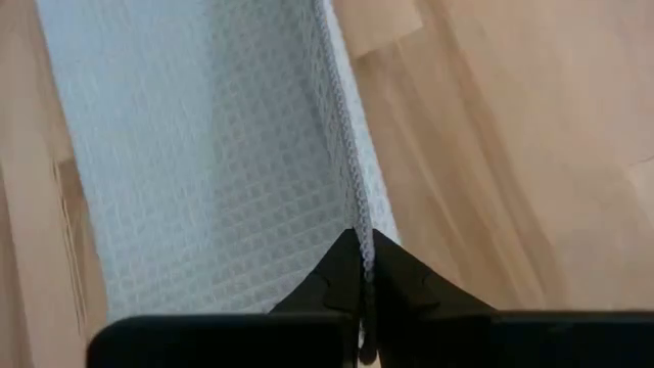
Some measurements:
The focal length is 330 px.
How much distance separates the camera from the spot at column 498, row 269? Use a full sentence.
The camera sees the spot at column 498, row 269 at a depth of 5.1 inches.
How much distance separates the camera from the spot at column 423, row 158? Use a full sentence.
The camera sees the spot at column 423, row 158 at a depth of 5.6 inches.
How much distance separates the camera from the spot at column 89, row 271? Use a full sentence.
The camera sees the spot at column 89, row 271 at a depth of 6.9 inches.
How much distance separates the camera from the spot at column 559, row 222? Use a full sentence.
The camera sees the spot at column 559, row 222 at a depth of 5.0 inches.
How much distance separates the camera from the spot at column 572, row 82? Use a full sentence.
The camera sees the spot at column 572, row 82 at a depth of 5.1 inches.
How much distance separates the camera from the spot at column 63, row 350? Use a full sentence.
The camera sees the spot at column 63, row 350 at a depth of 6.8 inches.
